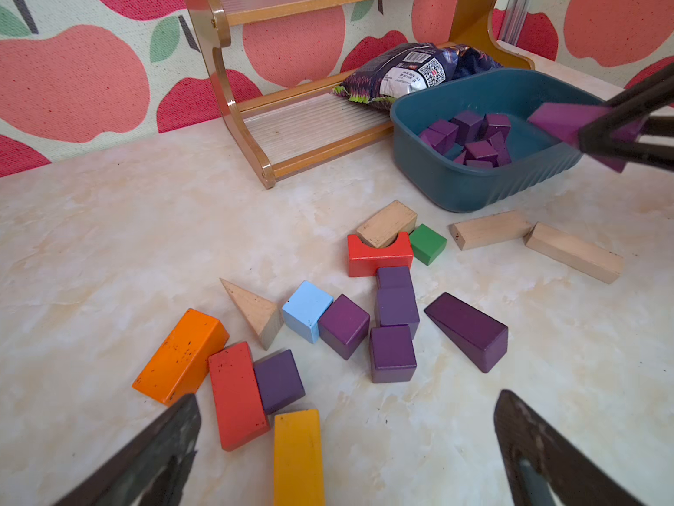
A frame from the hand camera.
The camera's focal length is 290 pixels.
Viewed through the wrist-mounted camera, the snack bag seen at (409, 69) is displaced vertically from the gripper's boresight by 101 mm up.
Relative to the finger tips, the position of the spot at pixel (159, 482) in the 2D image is lower.
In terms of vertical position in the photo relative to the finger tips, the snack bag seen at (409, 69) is further up.
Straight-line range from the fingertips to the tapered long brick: 165 mm.
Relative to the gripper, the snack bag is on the right.
